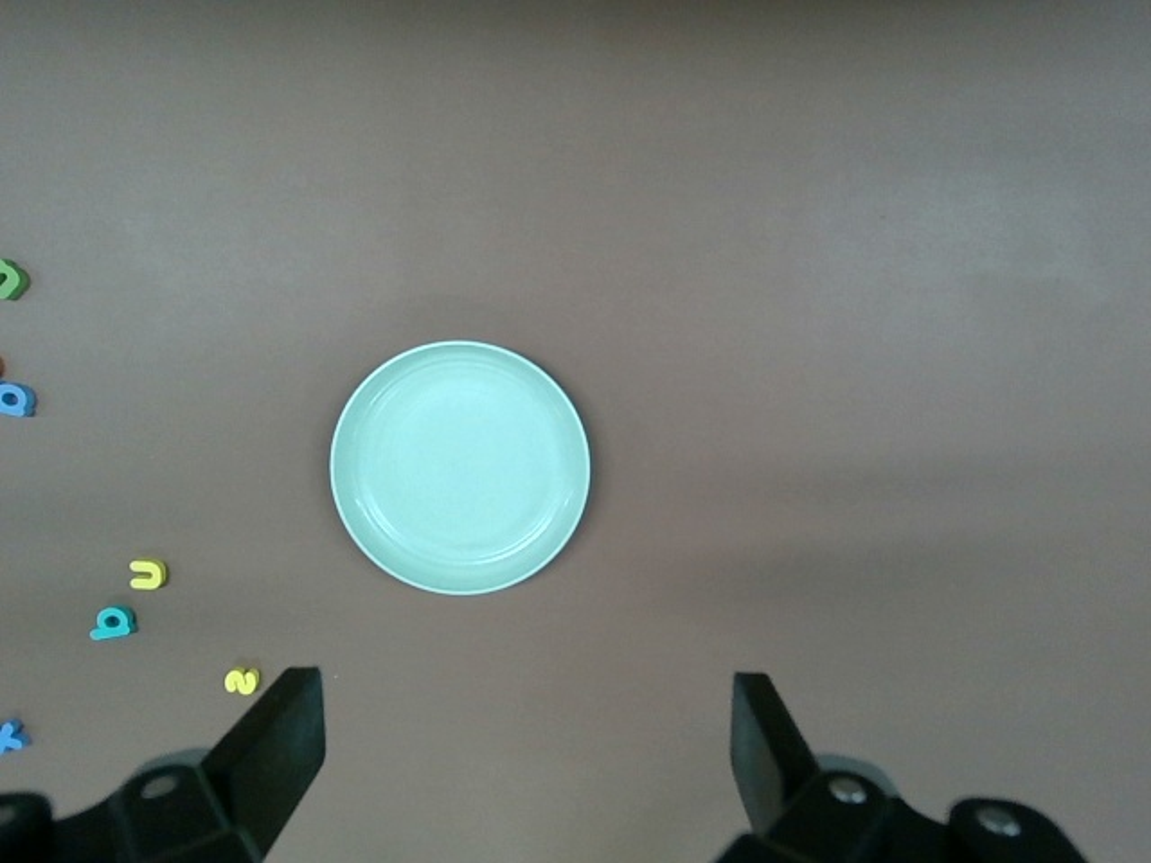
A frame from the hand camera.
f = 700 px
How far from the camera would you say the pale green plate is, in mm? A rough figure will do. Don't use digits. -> Five hundred fifty-five millimetres.
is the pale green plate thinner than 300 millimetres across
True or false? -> True.
